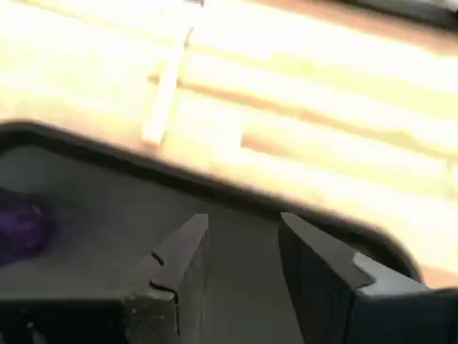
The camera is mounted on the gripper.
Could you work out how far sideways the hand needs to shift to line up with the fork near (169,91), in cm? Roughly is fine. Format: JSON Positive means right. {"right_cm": -6}
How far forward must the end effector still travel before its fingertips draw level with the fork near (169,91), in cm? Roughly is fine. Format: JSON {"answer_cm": 23}
